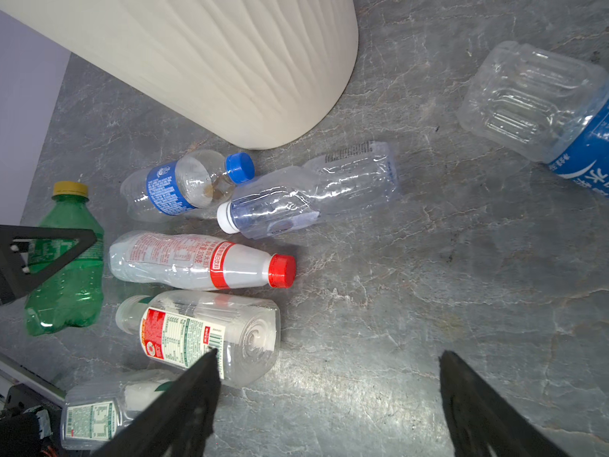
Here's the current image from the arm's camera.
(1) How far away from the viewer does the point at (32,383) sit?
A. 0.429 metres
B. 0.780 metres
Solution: A
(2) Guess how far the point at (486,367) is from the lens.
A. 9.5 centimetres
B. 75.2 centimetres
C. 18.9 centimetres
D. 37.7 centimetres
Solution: C
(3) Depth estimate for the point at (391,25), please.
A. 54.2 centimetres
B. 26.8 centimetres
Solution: B
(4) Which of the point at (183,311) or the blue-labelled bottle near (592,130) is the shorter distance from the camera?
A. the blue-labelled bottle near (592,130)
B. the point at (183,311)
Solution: A
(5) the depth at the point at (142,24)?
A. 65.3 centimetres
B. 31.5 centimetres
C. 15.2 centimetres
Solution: C
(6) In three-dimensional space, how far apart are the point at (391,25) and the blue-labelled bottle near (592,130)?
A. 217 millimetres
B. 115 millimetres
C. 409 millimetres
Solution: A
